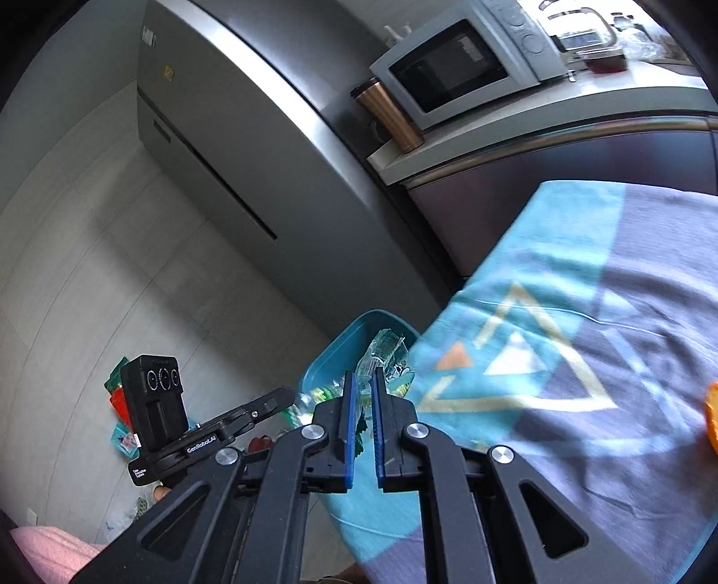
**Who's closer to the camera, point (x=237, y=185) or point (x=361, y=193)?**
point (x=361, y=193)

**How far is point (x=462, y=254) from point (x=237, y=185)?**
Around 0.746 m, point to point.

**Which one is farther, camera-wise: point (x=245, y=296) or point (x=317, y=188)?**
That would be point (x=245, y=296).

**Tell me the distance from the viewpoint to point (x=142, y=406).**
Looks like 0.164 m.

**Estimate the camera's range to point (x=462, y=254).**
The camera is 0.671 m from point (x=462, y=254).

**Could you tell me how far apart point (x=356, y=343) and point (x=317, y=188) really are?**
Straight line: 0.400 m.

**Tell me the distance between the camera and point (x=356, y=343).**
Looks like 0.484 m.

